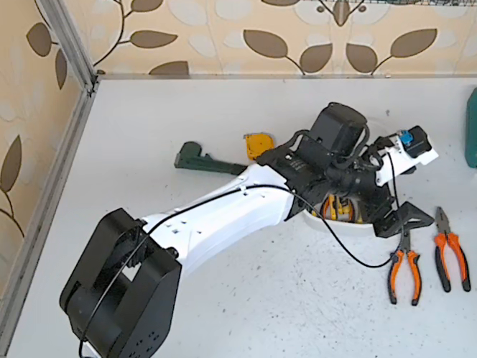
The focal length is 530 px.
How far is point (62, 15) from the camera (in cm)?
111.6
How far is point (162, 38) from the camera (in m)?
1.180
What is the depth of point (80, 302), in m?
0.494
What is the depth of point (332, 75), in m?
1.265
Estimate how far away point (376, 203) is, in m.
0.729
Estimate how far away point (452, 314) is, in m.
0.888
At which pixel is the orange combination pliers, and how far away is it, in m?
(444, 236), 0.961 m
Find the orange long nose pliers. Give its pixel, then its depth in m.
(397, 255), 0.935 m
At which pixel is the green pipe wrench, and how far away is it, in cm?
(190, 155), 107.0 cm
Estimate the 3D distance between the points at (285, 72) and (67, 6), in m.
0.492
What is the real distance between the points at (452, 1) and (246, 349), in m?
0.676
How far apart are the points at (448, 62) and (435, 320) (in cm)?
60.4
